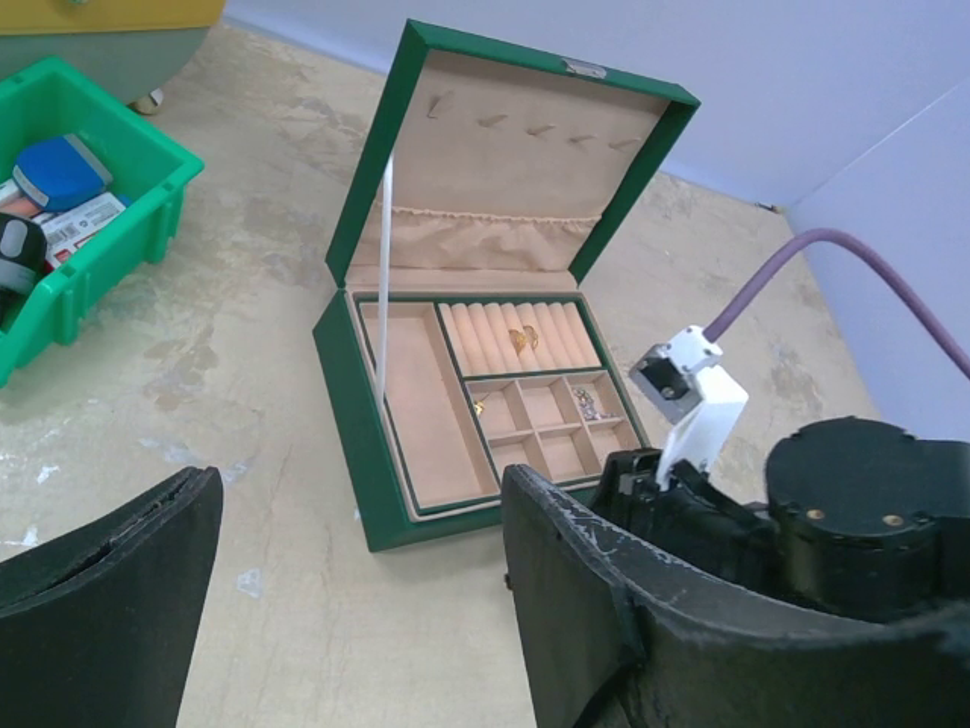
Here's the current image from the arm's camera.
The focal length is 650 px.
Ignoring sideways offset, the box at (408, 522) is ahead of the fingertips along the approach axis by 11 cm.
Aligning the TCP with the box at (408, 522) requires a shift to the right.
